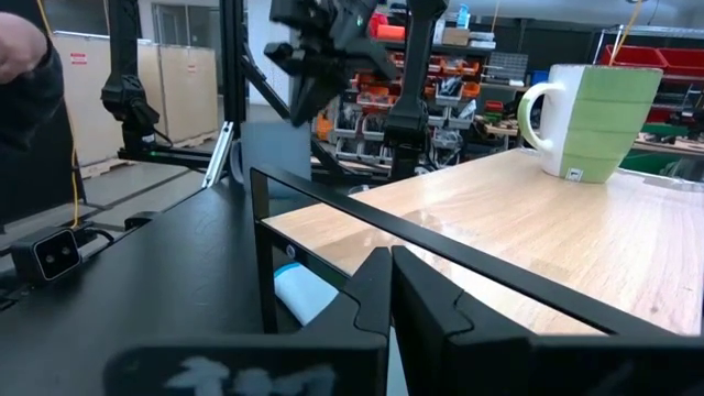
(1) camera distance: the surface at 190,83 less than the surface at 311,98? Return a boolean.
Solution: false
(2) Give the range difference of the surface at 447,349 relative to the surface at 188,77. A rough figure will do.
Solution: -3413 millimetres
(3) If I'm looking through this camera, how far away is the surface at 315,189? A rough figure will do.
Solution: 170 millimetres
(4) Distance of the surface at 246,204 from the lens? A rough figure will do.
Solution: 601 millimetres
